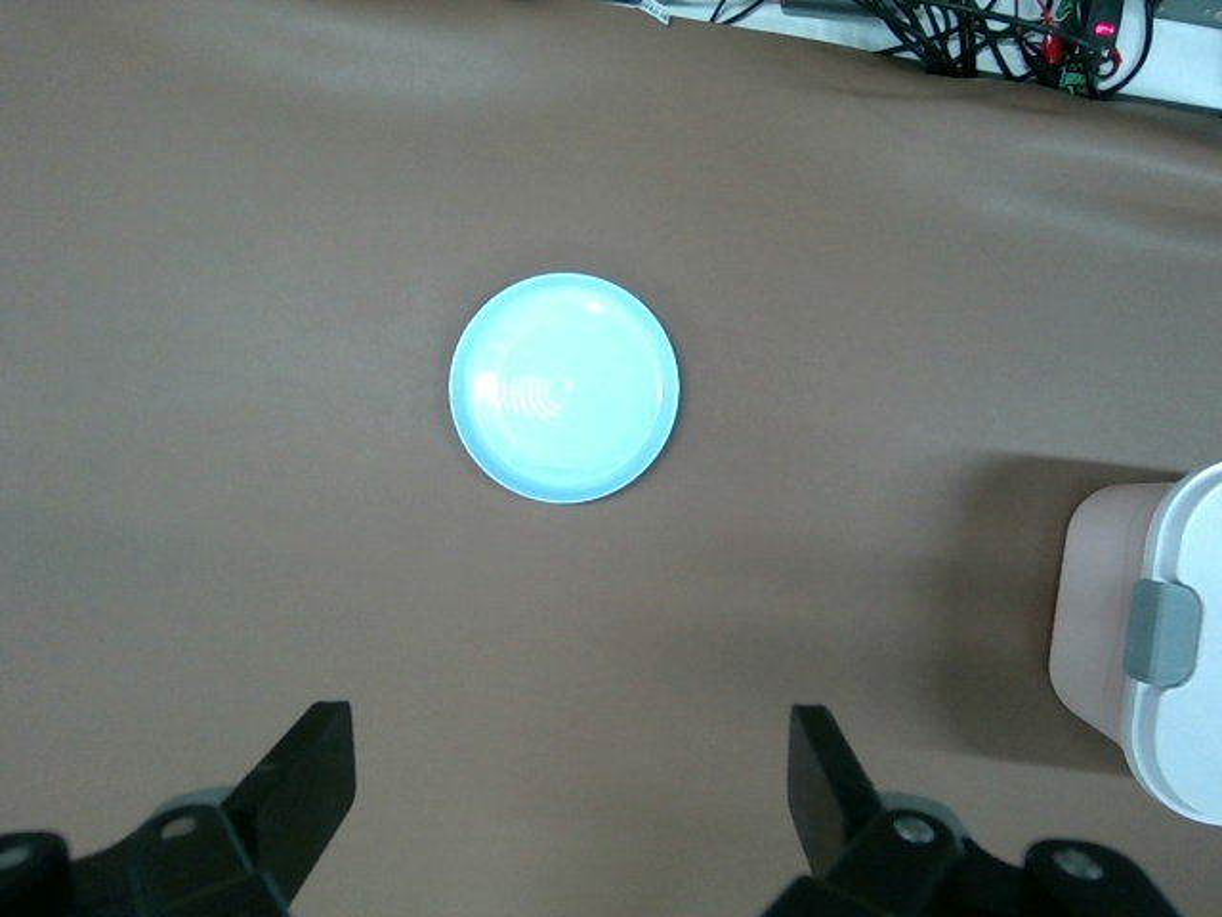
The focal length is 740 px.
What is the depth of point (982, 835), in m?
0.616
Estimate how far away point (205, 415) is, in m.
0.613
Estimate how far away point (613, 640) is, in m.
0.615
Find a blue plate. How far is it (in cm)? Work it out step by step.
Position in the image: (562, 371)
Opposite edges: (449, 388), (678, 388)
Apparent span = 678 - 449 = 229 px
Physical span: about 18.5 cm
Distance from the camera = focal length * physical span / apparent span = 740 * 18.5 / 229 = 59.8 cm
